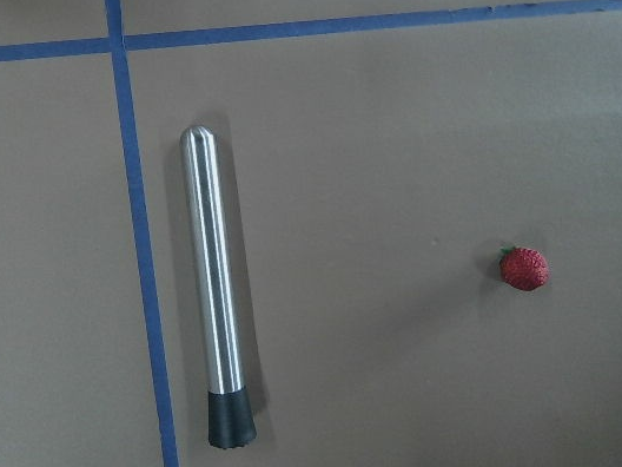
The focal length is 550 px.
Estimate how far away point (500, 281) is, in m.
0.40
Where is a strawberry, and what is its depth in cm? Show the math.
Position in the image: (524, 269)
Edges: (520, 289), (528, 249)
Apparent span = √((528 - 520)² + (289 - 249)²) = 41 px
Physical span ≈ 2.9 cm
Depth = focal length · physical span / apparent span = 550 · 2.9 / 41 = 38.9 cm
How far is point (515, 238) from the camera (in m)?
0.41
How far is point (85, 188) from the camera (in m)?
0.36
